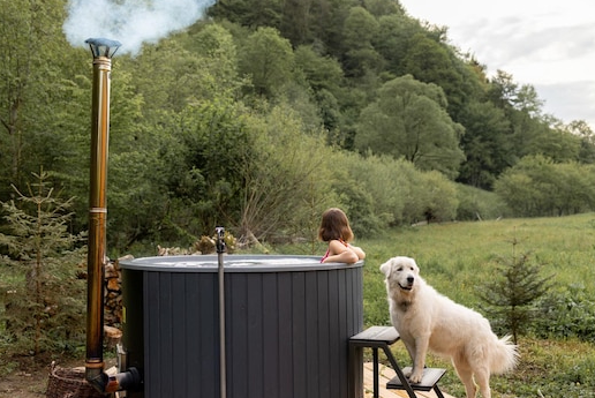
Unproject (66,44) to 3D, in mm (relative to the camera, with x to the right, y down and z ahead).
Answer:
(-5700, -3811, 14867)

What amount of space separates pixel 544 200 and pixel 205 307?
41287mm

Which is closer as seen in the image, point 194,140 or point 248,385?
point 248,385

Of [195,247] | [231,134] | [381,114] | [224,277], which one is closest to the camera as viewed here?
[224,277]

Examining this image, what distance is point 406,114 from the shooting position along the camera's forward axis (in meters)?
46.5

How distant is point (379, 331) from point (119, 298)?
15.5 ft

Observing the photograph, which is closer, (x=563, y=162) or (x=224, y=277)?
(x=224, y=277)

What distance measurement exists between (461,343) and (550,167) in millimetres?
42723

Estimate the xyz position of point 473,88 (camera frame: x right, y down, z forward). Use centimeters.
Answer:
(1859, -1170, 6244)

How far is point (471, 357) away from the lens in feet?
12.8

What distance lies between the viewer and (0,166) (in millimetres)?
14354

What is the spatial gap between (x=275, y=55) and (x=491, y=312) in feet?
120

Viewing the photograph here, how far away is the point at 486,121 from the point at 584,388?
55683 mm

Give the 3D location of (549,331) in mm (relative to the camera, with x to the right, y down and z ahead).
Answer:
(3443, 1812, 7989)

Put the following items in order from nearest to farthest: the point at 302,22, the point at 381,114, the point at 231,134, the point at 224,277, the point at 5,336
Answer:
the point at 224,277
the point at 5,336
the point at 231,134
the point at 381,114
the point at 302,22

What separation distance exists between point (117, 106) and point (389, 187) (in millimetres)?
15821

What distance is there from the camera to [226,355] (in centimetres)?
361

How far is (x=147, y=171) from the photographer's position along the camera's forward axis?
1347 cm

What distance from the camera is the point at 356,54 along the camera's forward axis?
6211 centimetres

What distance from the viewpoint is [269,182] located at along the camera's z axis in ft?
44.8

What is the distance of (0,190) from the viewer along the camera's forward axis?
14566 mm

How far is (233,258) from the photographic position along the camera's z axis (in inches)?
212
